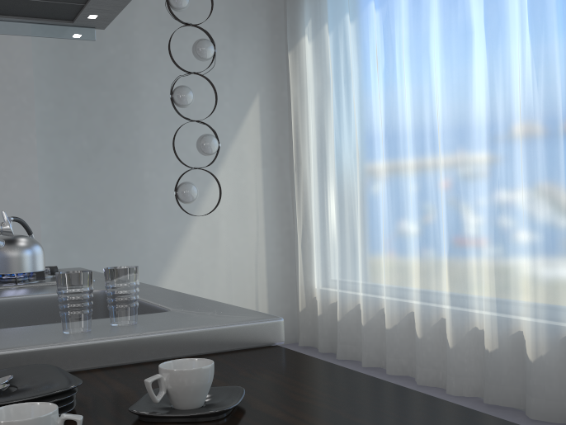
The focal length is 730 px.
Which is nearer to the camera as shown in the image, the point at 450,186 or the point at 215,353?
the point at 215,353

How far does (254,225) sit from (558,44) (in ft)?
10.4

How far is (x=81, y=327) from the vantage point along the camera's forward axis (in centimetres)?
142

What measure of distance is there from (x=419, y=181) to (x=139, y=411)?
3740mm

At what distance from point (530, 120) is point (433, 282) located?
1250 mm

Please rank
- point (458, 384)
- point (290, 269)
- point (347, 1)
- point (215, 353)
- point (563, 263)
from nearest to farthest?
point (215, 353), point (563, 263), point (458, 384), point (347, 1), point (290, 269)

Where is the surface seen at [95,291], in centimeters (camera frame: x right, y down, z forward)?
(-60, 25, 235)

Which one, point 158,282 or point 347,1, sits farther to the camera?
point 158,282

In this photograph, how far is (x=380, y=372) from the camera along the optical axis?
502 centimetres

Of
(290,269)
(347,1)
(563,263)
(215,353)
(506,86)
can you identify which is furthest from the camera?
(290,269)

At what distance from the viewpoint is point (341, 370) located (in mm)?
1250

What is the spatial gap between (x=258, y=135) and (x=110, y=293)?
477 centimetres

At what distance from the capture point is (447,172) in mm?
4270

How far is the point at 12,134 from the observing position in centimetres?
452

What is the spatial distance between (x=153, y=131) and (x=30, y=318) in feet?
12.0

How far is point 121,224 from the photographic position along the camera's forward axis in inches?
223

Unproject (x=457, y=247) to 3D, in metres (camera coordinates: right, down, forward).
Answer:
(1.01, 0.21, 4.23)

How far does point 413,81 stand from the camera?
4563mm

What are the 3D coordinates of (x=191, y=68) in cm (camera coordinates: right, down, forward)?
(-74, -116, 594)

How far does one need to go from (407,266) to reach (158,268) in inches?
81.4

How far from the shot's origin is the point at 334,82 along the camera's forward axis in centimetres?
541

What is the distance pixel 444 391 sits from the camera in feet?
14.5

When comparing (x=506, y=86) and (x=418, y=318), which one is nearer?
(x=506, y=86)
